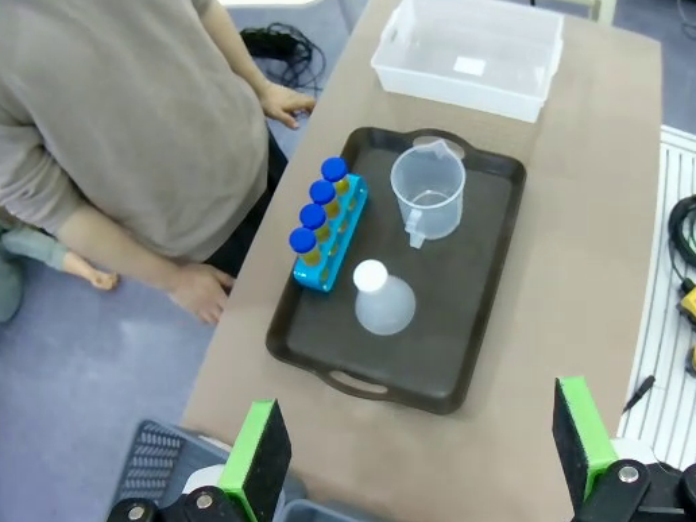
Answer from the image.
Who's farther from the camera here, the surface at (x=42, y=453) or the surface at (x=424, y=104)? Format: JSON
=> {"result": "surface at (x=42, y=453)"}
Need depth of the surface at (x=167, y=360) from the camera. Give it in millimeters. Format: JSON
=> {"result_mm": 1761}
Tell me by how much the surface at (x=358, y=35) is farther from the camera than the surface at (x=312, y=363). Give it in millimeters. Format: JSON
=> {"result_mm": 215}
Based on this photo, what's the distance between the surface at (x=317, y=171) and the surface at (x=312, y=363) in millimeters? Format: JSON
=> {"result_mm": 314}
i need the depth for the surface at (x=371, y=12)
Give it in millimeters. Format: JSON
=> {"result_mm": 907}
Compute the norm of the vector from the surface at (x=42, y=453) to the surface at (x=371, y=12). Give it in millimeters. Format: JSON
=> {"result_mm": 2098}
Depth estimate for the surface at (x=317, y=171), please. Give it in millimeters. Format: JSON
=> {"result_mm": 796}
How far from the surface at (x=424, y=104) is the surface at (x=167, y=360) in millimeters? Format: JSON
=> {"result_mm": 1417}
